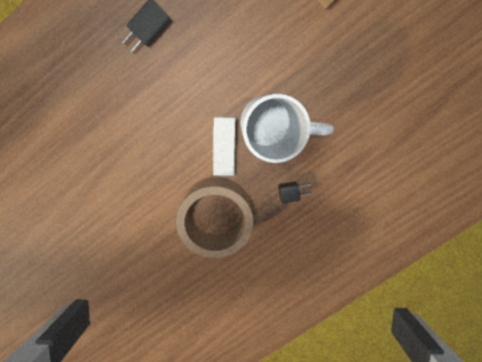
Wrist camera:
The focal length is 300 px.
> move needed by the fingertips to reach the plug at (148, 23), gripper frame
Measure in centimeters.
left by 11.0 cm, then up by 18.0 cm, then forward by 26.8 cm
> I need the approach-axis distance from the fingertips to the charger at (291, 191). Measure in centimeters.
28.6 cm
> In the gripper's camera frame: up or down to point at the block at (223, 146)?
up
